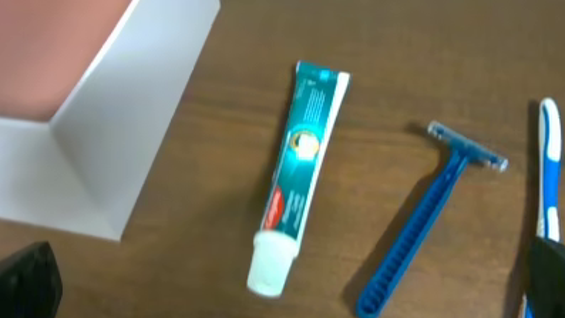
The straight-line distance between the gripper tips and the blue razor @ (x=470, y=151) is 190 millimeters.
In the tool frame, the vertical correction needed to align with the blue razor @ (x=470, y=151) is 61 millimeters down.
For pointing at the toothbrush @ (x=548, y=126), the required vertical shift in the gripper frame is down.
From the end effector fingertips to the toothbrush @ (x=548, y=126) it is 230 millimeters.
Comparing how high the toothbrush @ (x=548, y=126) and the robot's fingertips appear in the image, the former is higher.
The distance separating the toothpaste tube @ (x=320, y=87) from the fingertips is 193 millimeters.
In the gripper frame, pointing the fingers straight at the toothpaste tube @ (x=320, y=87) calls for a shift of 23 millimeters right and 40 millimeters down.
